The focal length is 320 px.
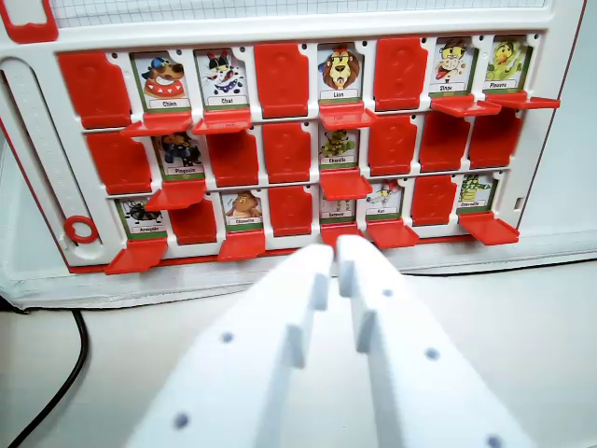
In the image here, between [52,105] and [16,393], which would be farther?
[16,393]

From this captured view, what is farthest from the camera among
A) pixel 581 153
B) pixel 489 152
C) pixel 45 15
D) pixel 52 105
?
pixel 581 153

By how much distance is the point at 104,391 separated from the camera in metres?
0.21

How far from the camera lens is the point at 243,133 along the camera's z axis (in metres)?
0.19

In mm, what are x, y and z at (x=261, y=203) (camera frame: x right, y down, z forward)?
(-25, -5, 211)

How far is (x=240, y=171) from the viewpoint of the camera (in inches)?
7.71

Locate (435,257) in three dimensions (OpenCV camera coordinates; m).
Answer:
(0.100, 0.033, 0.239)

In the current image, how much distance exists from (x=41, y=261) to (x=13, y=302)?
1.23 inches

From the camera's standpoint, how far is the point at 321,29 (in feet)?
0.54

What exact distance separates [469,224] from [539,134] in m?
0.07

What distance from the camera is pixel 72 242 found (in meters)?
0.21

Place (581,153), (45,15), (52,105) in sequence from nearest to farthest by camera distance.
(45,15)
(52,105)
(581,153)

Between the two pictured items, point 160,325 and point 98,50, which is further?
point 160,325

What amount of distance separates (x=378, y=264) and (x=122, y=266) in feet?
0.55

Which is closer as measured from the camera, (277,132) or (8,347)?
(277,132)

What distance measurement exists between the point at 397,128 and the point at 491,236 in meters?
0.10

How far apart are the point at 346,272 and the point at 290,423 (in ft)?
0.56

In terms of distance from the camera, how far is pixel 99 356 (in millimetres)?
222

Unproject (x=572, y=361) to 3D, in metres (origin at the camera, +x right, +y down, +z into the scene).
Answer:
(0.192, 0.106, 0.225)

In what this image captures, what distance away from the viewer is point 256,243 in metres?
0.21

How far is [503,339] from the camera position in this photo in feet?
0.76

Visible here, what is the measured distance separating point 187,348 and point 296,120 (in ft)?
0.56

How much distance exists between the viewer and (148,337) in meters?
0.23
